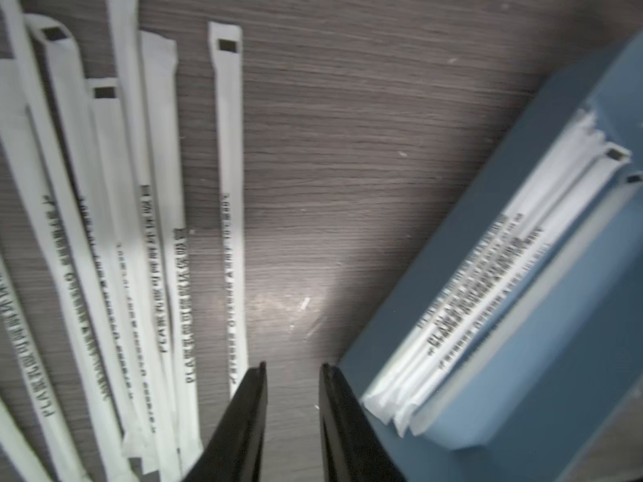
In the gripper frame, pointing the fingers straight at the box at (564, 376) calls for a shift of 8.7 in to the right and 4.1 in down.
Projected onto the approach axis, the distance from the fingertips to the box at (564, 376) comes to 3.2 in.
